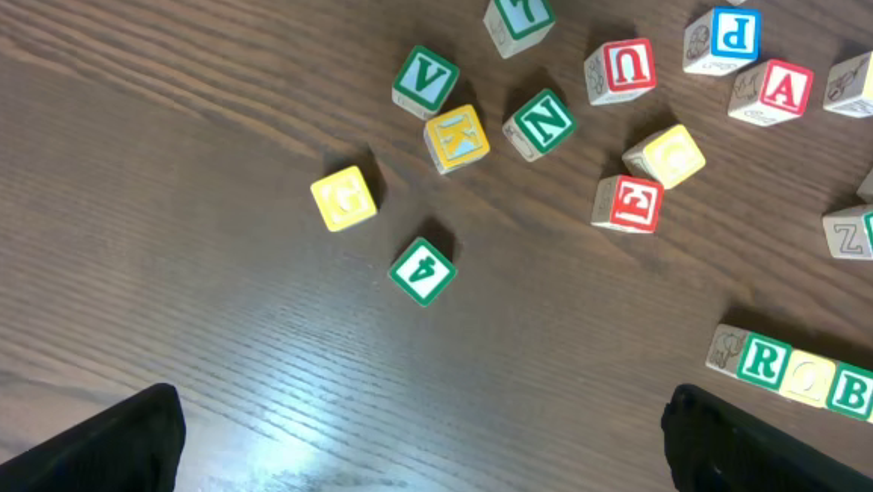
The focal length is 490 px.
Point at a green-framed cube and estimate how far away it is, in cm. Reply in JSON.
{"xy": [424, 271], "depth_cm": 28.8}
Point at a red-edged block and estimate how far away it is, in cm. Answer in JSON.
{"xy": [630, 196], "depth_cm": 29.3}
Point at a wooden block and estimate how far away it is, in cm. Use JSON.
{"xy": [770, 93], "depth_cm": 29.7}
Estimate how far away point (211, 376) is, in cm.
31.3
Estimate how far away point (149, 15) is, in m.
0.309
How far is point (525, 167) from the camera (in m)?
0.321
